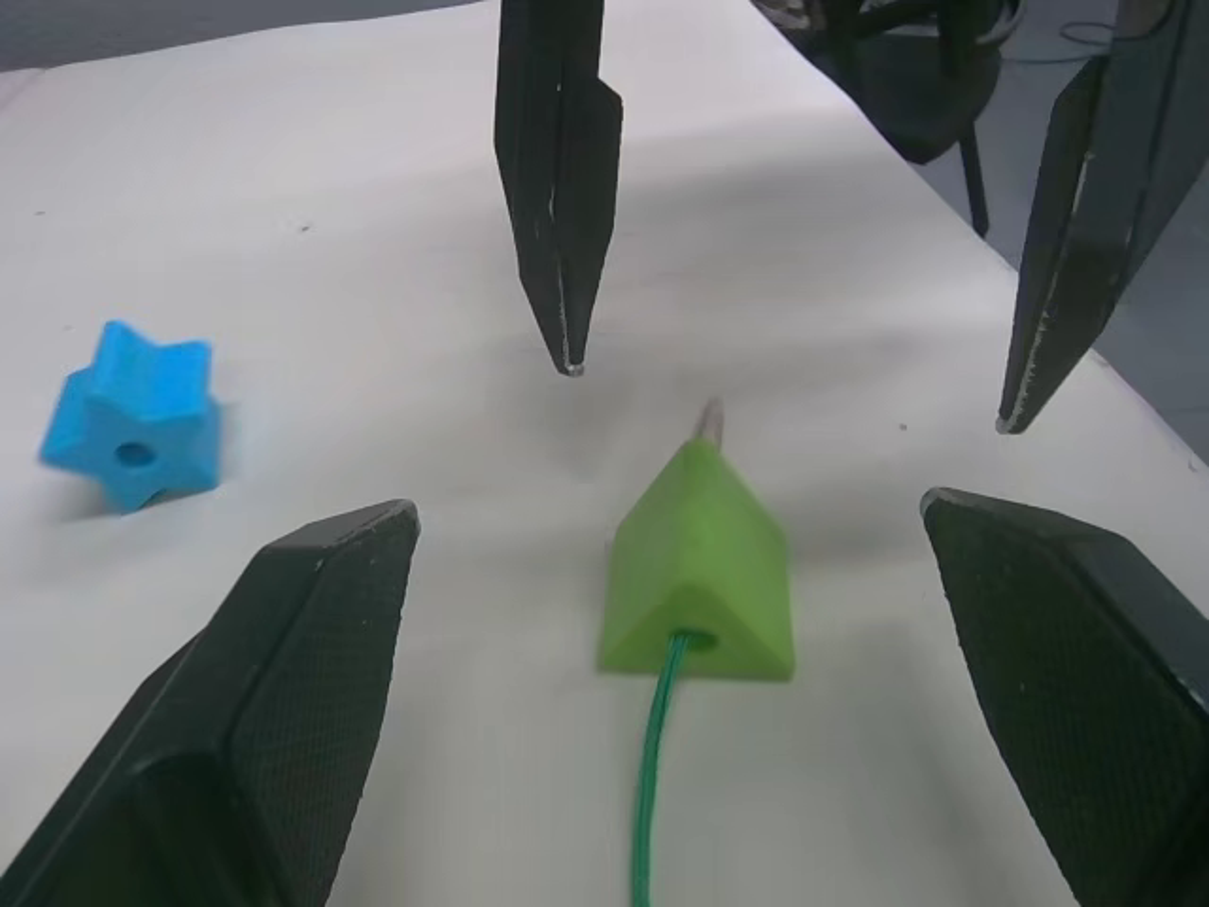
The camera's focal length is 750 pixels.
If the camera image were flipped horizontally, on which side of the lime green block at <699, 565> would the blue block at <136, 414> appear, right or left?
right
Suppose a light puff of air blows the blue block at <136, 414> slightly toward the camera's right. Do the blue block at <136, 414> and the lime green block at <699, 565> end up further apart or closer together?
closer together
